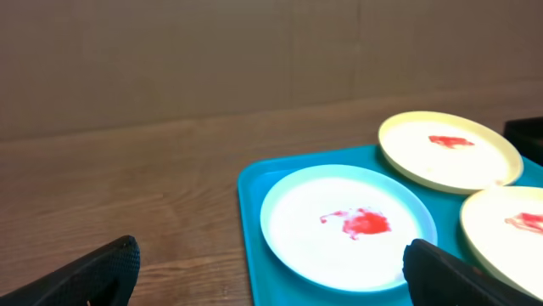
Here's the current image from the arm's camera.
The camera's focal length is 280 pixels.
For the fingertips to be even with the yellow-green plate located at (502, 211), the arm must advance 18.5 centimeters.
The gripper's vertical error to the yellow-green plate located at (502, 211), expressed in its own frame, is 12.6 centimeters down.
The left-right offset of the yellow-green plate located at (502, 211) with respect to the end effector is 26.5 centimeters to the right.
